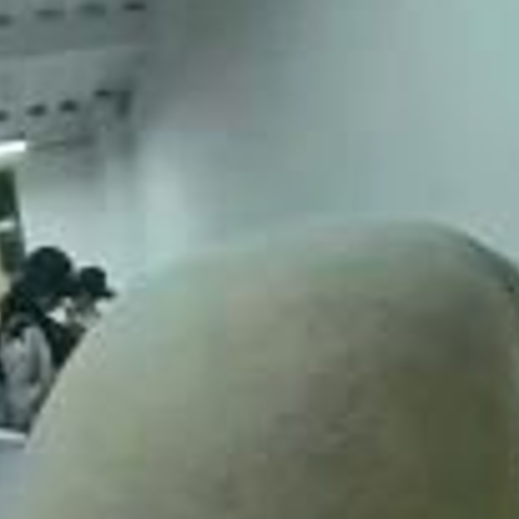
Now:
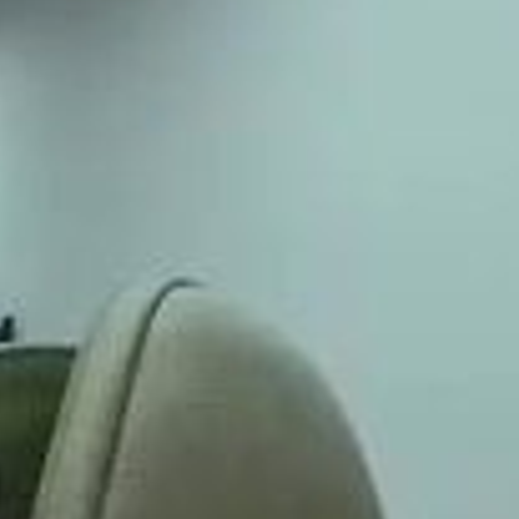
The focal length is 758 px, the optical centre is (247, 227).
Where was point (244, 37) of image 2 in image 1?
[387, 35]
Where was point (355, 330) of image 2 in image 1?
out of view
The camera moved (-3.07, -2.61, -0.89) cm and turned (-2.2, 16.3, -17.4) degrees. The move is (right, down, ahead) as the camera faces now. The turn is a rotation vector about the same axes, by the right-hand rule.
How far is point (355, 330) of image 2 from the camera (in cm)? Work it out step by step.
Same point in image 1: out of view, so can't triangulate
Estimated depth ~ 152.4 cm
